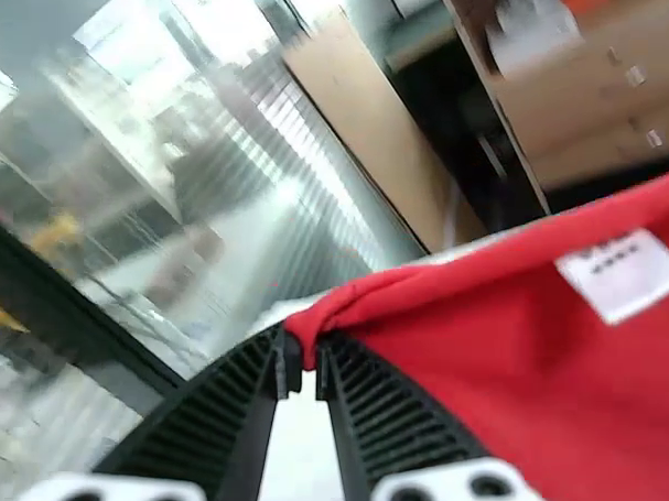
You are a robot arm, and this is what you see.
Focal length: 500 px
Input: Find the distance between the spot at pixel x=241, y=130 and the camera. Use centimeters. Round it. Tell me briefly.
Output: Roughly 115 centimetres.
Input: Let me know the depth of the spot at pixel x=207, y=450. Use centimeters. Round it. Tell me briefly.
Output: 8 centimetres or so.
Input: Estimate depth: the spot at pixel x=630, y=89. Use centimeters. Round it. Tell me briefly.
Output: Around 123 centimetres.
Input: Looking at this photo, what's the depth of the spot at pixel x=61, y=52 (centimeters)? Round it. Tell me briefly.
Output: That's 84 centimetres.
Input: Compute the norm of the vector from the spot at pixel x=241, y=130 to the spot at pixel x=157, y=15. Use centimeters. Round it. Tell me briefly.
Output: It comes to 28 centimetres.
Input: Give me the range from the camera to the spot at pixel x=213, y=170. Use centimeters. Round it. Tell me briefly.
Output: Its depth is about 107 centimetres.
